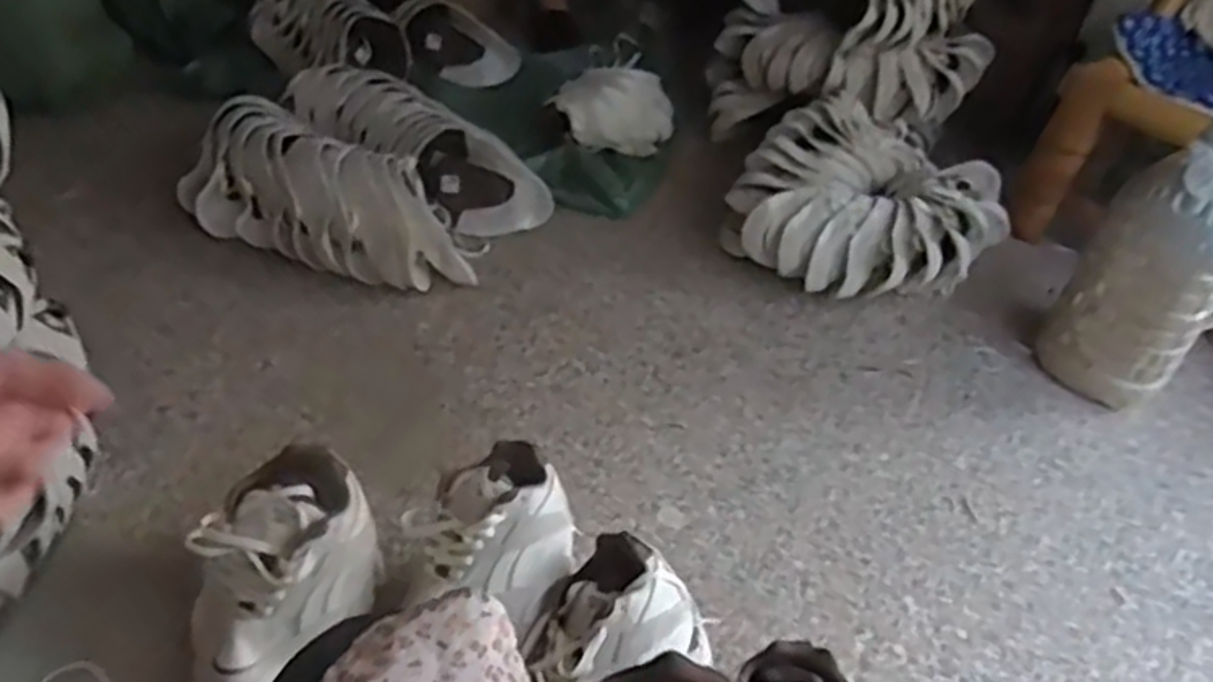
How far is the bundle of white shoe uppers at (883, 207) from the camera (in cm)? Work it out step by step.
Endpoints: (748, 155), (971, 263)
Actual size ≈ 40.9 cm
Size in the image = sqrt((971 - 748)^2 + (263 - 155)^2) = 248 px
Focal length ≈ 940 px
Depth = focal length * actual size / size in the image = 940 * 40.9 / 248 = 155.0 cm
